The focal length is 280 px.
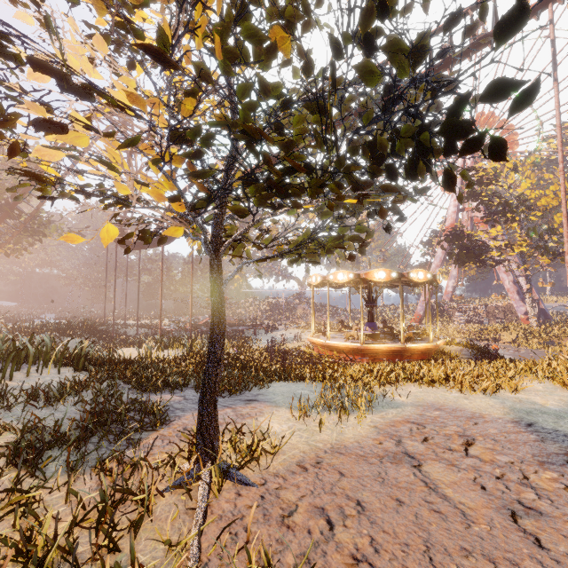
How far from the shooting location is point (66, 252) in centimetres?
7644

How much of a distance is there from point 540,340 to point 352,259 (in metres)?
31.5

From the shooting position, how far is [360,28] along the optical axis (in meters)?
1.81

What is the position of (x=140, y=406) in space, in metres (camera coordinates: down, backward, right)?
(2.35, -5.47, -2.76)

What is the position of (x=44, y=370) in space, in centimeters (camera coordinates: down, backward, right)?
(256, -841, -708)

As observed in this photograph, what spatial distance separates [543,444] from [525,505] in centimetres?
192

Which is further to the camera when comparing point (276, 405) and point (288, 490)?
point (276, 405)

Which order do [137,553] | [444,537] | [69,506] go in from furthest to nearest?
[69,506] → [444,537] → [137,553]

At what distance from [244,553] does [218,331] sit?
2.06m

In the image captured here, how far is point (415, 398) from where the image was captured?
21.2 feet

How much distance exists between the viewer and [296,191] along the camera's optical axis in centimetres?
238

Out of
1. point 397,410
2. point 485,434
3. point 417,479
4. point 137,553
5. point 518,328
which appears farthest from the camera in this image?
point 518,328

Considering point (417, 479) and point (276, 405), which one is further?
point (276, 405)

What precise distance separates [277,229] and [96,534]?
5903 centimetres

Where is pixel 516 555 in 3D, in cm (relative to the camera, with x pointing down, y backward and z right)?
(233, -244, 200)

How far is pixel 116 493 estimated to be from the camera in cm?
305

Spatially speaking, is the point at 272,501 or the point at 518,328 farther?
the point at 518,328

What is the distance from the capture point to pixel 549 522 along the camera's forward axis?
2.80 m

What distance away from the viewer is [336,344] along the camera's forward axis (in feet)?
48.6

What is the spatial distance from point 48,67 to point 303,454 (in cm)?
458

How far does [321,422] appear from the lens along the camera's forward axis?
188 inches

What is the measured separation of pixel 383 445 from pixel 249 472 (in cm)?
209

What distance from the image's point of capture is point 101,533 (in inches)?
98.6
